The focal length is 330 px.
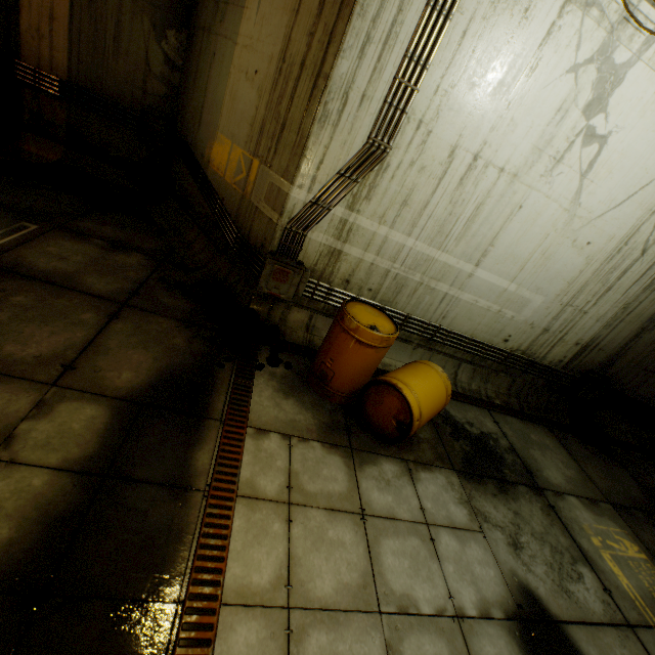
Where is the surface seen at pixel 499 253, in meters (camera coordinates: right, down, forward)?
(2.62, -1.13, 4.98)

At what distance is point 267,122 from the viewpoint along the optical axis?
14.7 ft

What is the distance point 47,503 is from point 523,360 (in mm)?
6899

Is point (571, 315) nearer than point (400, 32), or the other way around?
point (400, 32)

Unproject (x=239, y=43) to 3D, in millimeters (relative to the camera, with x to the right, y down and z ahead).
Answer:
(-1281, -4156, 4793)

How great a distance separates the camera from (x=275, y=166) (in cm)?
442

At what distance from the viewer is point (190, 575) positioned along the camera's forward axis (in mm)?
2240

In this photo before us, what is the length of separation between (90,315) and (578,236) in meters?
6.76

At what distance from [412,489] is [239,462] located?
196 cm

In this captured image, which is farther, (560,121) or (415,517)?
(560,121)

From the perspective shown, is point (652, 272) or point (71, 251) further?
point (652, 272)

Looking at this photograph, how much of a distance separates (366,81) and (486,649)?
18.2ft

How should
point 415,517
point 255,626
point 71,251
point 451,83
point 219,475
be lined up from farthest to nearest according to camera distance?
point 71,251 > point 451,83 > point 415,517 > point 219,475 > point 255,626

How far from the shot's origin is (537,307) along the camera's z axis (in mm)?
5590

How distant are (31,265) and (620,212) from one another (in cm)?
806

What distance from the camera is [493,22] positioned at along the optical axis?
3.51m

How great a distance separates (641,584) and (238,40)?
352 inches

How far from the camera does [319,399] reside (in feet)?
14.0

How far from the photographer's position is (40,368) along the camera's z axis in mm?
3018

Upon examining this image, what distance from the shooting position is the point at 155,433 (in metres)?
2.97

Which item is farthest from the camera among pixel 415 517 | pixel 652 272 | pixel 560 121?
pixel 652 272

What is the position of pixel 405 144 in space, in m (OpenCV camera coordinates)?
(0.97, -2.27, 4.07)

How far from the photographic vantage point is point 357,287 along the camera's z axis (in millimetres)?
5078
